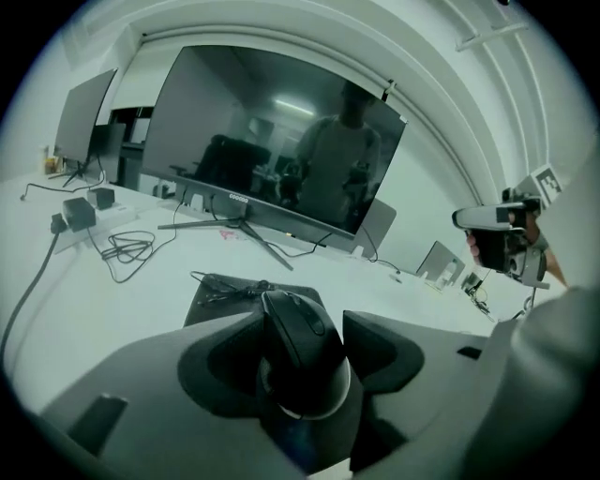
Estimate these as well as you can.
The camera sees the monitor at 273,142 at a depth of 260 millimetres.
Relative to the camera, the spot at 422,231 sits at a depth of 638 millimetres.
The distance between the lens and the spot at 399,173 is 510 millimetres.
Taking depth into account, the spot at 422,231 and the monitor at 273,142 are 826 millimetres apart.
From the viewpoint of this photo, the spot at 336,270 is 416 millimetres away.
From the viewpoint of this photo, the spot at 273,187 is 304 millimetres away.
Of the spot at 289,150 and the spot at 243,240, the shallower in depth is the spot at 289,150.
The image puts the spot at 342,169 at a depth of 299 millimetres.
